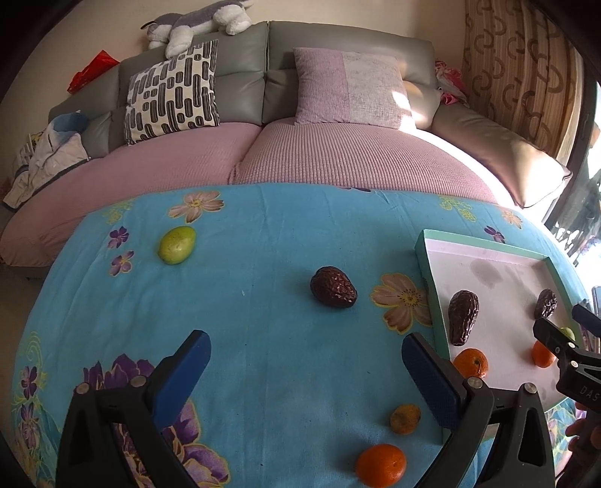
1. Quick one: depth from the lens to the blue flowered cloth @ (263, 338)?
Depth: 19.0 cm.
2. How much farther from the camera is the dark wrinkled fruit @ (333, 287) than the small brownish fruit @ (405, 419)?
Around 7.3 cm, I think.
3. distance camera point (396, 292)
It's about 22.6 cm away.
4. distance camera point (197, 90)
55.5 cm.
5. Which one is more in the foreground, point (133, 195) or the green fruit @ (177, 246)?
It's the green fruit @ (177, 246).
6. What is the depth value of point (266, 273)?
23.7 cm from the camera.
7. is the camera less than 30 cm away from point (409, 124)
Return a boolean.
false
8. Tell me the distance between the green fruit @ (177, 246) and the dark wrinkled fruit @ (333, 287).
Just about 17.5 cm.
